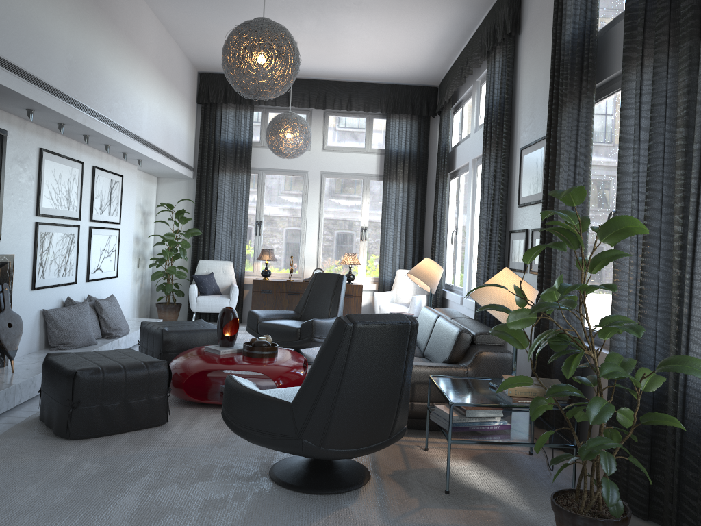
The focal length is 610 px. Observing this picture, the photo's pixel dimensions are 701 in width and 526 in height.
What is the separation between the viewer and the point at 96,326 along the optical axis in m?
5.36

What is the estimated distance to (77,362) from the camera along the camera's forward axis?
337 centimetres

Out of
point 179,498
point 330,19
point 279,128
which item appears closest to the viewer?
point 179,498

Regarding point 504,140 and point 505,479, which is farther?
point 504,140

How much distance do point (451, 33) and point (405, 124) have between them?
2084mm

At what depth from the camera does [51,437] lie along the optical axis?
3199 mm

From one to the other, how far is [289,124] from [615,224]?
4.81m

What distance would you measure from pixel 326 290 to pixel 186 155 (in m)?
2.98

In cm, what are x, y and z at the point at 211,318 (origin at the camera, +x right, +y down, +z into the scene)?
(-183, 105, 802)

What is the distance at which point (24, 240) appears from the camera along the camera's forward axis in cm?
447

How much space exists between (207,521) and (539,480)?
5.21ft

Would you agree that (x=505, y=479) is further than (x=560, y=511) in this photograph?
Yes

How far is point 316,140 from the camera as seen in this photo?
26.9ft

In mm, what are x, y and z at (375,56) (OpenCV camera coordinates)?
(290, -2112, 7036)

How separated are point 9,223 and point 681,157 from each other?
13.6ft

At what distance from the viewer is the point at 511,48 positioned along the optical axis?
5.03m

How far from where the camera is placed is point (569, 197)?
217cm

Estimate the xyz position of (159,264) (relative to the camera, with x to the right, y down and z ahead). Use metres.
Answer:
(-2.34, 0.31, 7.44)

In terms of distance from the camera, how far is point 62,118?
14.0 feet

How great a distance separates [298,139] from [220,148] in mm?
1633

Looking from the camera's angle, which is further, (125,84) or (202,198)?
(202,198)

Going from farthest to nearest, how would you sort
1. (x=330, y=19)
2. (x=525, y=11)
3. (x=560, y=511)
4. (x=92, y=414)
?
(x=330, y=19), (x=525, y=11), (x=92, y=414), (x=560, y=511)

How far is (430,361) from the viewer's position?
413 cm
